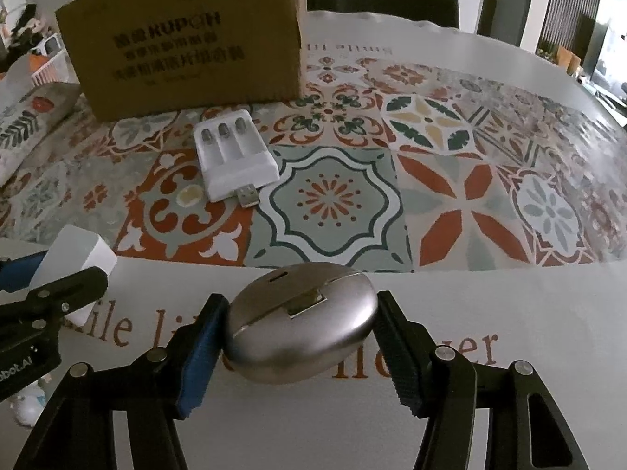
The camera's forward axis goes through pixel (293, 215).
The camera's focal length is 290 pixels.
Please state where the white battery charger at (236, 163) is relative to the camera as three numbers (x, y, z) in centimeters, using axes x right, y down, z forward.
(-3.8, -3.7, 17.1)
